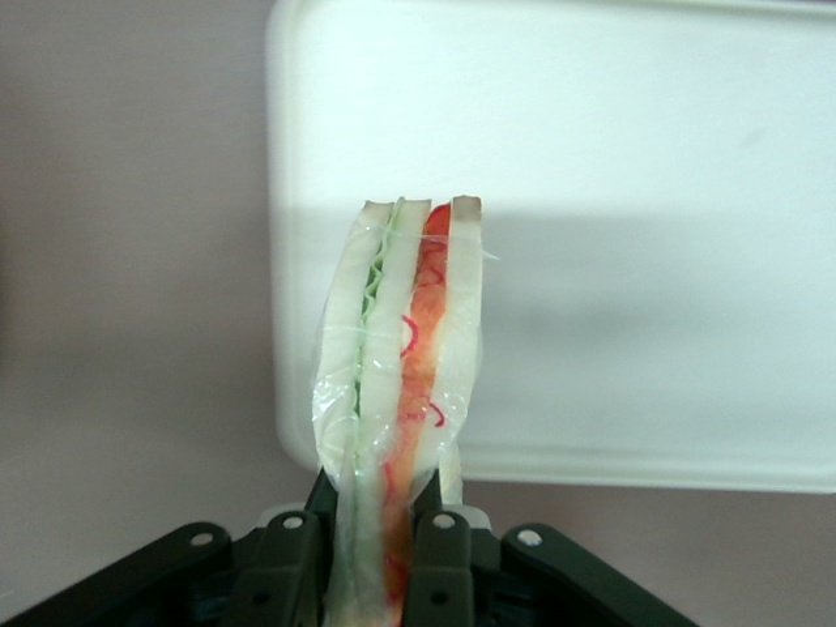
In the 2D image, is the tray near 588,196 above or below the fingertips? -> Above
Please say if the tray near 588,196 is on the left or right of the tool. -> Right
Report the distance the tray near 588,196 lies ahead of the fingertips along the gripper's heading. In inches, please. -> Approx. 4.9 in
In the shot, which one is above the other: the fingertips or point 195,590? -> The fingertips
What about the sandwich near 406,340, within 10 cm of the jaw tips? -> Yes
